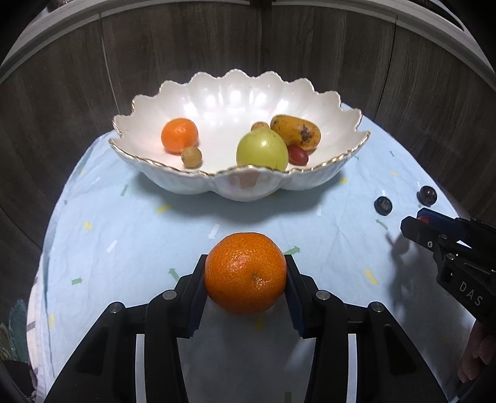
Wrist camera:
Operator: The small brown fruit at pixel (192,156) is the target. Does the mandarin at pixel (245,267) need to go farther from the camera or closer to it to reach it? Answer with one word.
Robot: Farther.
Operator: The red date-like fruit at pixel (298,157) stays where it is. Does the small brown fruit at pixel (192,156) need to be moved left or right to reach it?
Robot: Right.
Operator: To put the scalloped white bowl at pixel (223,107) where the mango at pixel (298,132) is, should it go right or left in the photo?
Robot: Right.
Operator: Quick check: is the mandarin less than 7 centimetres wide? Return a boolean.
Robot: True
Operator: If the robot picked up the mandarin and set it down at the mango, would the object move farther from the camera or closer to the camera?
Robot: Farther.
